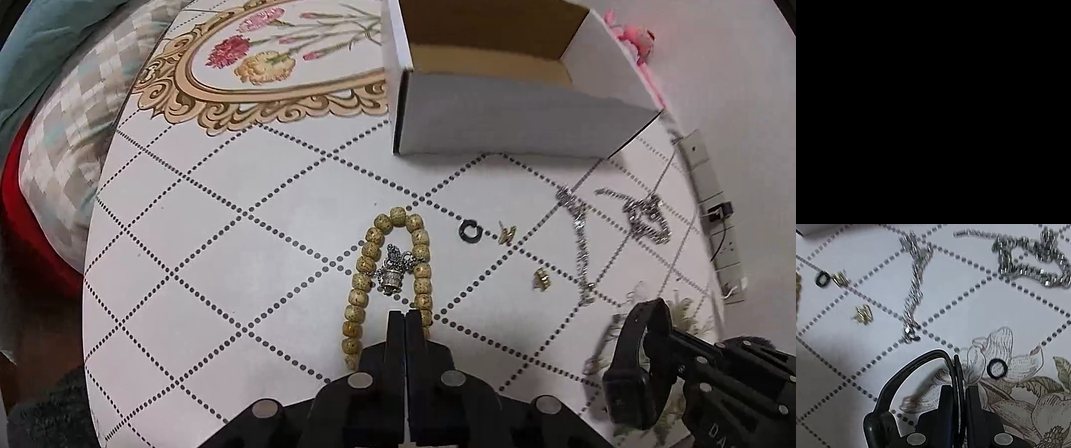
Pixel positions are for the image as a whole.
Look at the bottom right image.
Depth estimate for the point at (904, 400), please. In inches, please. 6.0 inches
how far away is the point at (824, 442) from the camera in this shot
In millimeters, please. 158 millimeters
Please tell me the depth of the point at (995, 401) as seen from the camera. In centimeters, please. 14.3 centimeters
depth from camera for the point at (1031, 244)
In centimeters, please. 15.3 centimeters
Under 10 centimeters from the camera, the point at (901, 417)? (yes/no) no
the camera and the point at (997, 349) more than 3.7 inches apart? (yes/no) yes
